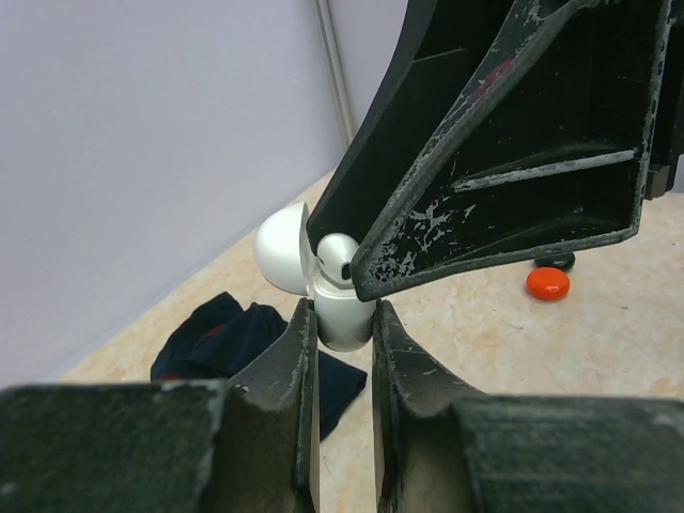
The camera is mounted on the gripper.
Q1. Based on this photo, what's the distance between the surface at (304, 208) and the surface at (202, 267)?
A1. 64.8 cm

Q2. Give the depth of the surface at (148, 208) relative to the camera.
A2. 65.2 cm

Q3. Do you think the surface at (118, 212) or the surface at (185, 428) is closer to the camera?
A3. the surface at (185, 428)

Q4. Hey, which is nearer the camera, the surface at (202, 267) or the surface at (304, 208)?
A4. the surface at (304, 208)

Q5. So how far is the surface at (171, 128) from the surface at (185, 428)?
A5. 70.9 cm

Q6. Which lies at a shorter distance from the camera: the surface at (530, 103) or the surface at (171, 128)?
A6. the surface at (530, 103)

